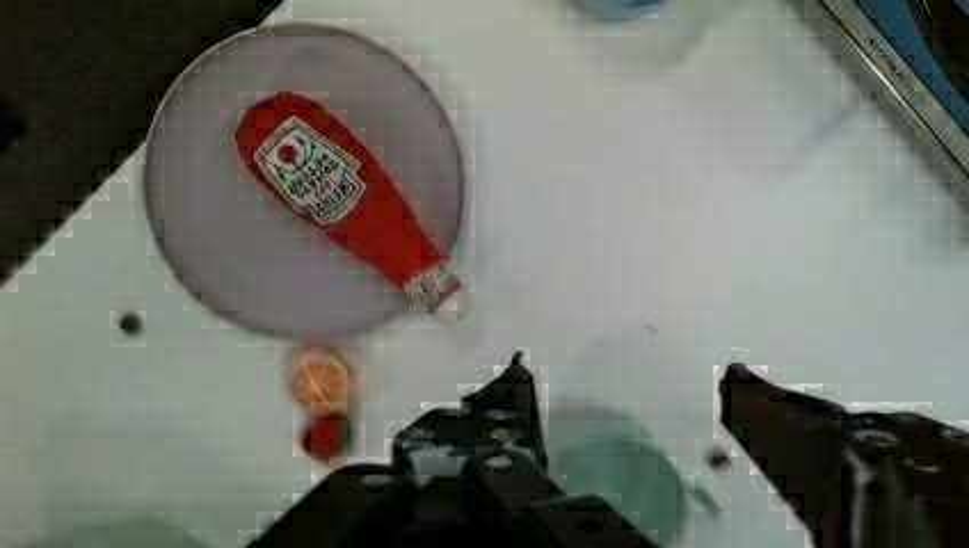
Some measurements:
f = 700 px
Prompt: The ketchup — how wide is it in reality (cm)?
Response: For the ketchup, the width is 6.0 centimeters.

Prompt: length the ketchup please
Measure in cm.
Response: The estimate for the length of the ketchup is 19.1 centimeters.

Prompt: Give me the range from the camera to the ketchup. Measure in cm.
Response: The z-distance from the camera to the ketchup is 48.9 centimeters.

Prompt: depth of the plate
Measure in cm.
Response: Seen from the camera, the plate lies at a depth of 52.7 centimeters.

Prompt: Any idea how far the plate at (x=206, y=240) is from the ketchup at (x=343, y=206) (cm)?
Response: Between the plate and the ketchup, the distance is 11.9 centimeters.

